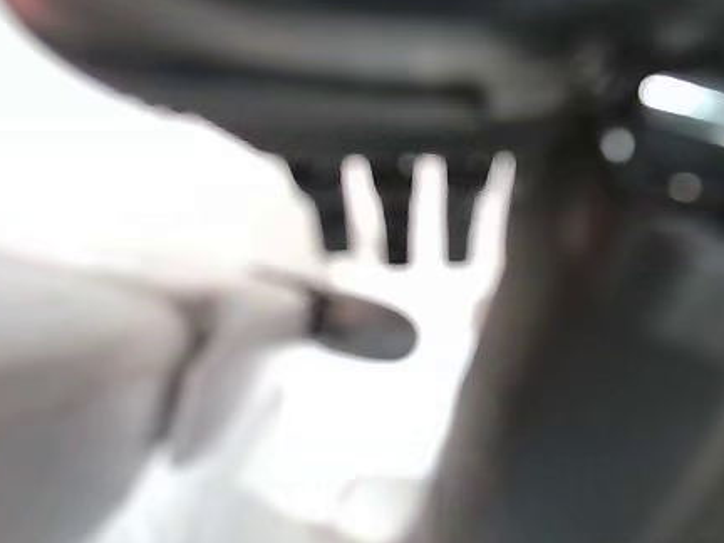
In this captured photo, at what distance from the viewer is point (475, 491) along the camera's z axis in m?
0.081

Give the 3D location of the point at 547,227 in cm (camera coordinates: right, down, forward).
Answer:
(2.2, -0.5, 5.7)

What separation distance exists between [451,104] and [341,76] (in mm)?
12

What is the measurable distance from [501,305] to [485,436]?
0.021 m

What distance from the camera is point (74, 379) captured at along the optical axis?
0.083 m

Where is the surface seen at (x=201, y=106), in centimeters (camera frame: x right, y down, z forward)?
(-1.9, -2.0, 6.6)

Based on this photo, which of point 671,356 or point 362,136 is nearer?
point 671,356

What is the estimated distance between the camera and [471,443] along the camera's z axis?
0.078m

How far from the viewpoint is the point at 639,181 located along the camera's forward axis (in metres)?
0.046

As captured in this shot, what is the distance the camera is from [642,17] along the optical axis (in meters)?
0.043

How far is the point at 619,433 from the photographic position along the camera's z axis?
55mm

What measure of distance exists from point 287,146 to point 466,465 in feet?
0.185

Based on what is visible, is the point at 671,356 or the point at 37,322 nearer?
the point at 671,356

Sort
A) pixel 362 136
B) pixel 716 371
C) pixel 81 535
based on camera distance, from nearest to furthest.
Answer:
pixel 716 371
pixel 362 136
pixel 81 535

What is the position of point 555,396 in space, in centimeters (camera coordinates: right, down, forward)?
(2.5, 1.6, 6.2)

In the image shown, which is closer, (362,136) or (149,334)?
(362,136)

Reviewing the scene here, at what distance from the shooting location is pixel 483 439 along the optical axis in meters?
0.076

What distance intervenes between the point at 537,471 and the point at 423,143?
5.0 cm

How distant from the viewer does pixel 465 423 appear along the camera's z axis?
8.0 centimetres

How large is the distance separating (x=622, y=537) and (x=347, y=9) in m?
0.070

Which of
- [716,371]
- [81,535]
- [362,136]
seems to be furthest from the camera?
[81,535]

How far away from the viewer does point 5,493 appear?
7.0 cm

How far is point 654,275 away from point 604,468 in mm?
29
